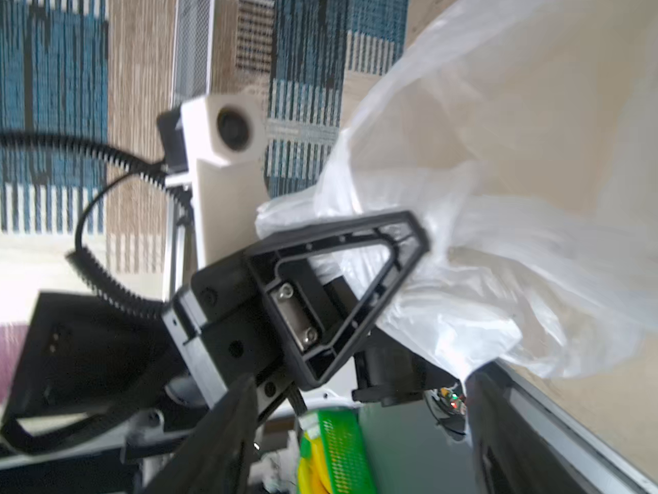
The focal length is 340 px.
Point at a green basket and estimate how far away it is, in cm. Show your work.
Position in the image: (345, 440)
Endpoints: (327, 465), (366, 457)
Size in the image = sqrt((366 - 327)**2 + (465 - 457)**2) = 40 px
Real size ~ 8.4 cm
Depth = focal length * real size / size in the image = 340 * 8.4 / 40 = 71.4 cm
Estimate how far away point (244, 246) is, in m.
0.175
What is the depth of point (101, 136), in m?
0.572
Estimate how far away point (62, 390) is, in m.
0.163
